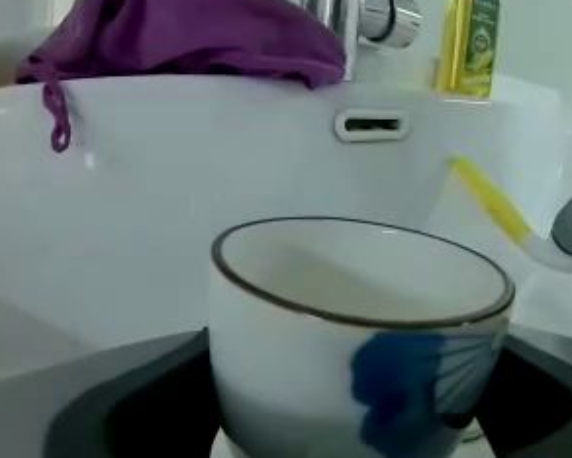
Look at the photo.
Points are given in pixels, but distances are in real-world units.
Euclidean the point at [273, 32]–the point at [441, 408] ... 160 mm
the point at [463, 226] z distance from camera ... 210 mm
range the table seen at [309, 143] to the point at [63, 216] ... no table visible
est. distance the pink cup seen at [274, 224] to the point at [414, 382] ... pink cup not visible
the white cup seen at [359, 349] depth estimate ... 60 mm
